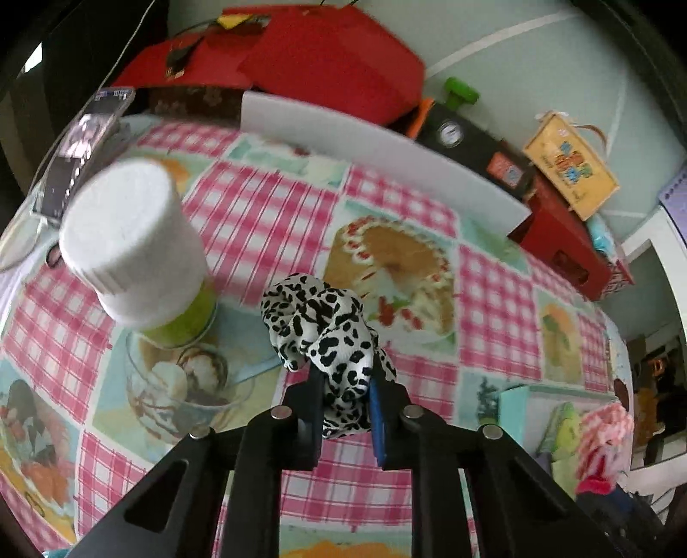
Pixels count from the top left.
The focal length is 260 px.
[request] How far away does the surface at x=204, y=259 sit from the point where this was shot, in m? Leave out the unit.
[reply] 0.108
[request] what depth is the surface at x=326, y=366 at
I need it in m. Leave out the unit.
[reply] 0.100
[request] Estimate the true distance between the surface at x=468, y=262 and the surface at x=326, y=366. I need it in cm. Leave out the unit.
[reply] 19.6
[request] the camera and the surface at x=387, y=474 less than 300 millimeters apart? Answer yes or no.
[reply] yes
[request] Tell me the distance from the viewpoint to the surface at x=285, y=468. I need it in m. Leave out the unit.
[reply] 0.062
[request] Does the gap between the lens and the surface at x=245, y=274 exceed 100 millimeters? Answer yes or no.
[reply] yes
